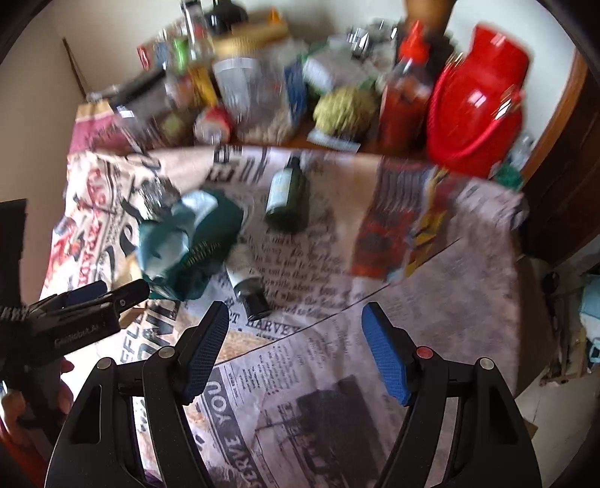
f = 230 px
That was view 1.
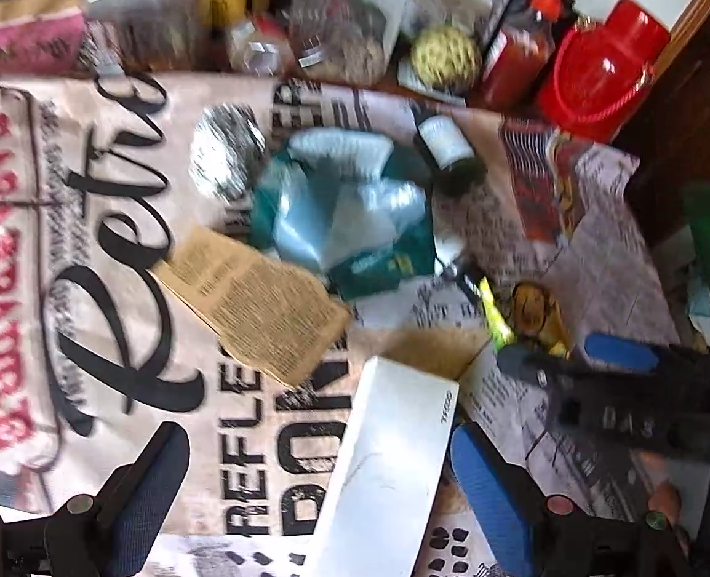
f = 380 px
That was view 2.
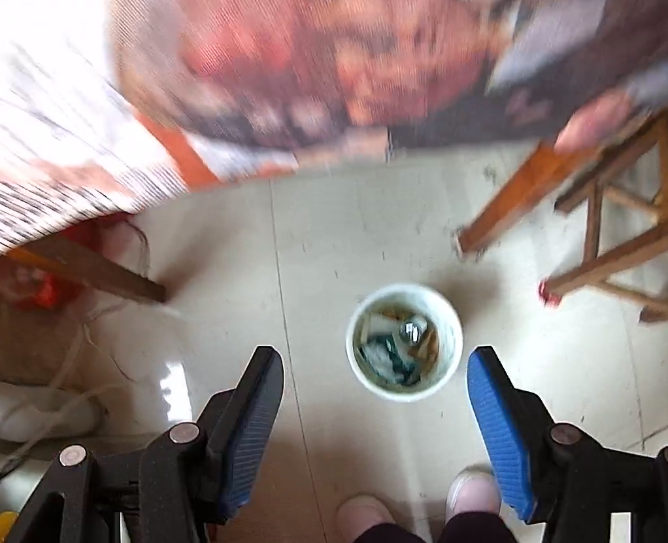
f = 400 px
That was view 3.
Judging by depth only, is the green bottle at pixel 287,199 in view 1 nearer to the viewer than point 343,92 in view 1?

Yes

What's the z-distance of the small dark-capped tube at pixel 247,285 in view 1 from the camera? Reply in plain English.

Depth: 18.8 cm.

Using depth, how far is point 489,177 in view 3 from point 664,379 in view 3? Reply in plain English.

approx 70.8 cm

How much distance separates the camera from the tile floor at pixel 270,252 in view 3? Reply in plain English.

83.9 cm or so.

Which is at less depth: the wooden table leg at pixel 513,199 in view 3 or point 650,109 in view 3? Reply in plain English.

It looks like point 650,109 in view 3 is nearer.

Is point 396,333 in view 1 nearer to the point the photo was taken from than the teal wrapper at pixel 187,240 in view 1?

Yes

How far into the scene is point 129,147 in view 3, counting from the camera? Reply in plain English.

Depth: 22.3 cm.

